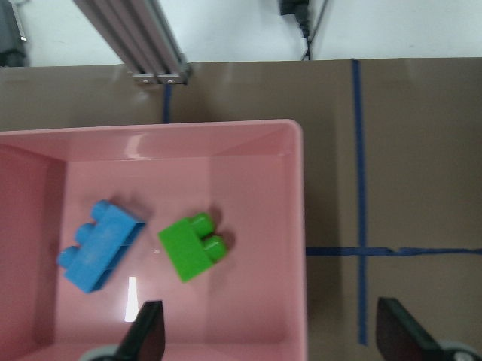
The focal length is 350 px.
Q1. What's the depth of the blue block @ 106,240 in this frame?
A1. About 39.2cm from the camera.

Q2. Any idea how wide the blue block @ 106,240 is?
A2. 5.9cm, roughly.

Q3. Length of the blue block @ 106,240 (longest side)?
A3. Around 9.7cm, longest side.

